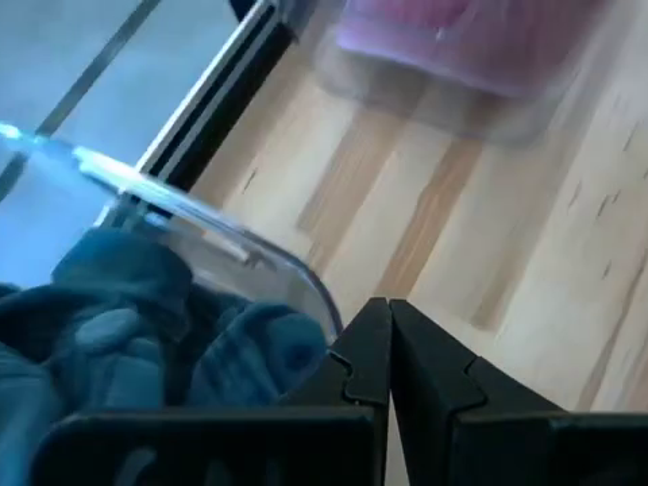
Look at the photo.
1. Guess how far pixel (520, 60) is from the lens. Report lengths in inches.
Roughly 8.2 inches from the viewpoint.
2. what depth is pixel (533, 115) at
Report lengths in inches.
8.9 inches or so.
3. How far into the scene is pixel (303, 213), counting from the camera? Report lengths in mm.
About 237 millimeters.
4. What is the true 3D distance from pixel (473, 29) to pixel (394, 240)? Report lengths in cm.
Roughly 10.6 centimeters in a straight line.
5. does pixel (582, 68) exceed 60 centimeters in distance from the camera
No.
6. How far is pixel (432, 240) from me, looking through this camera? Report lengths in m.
It's 0.215 meters away.
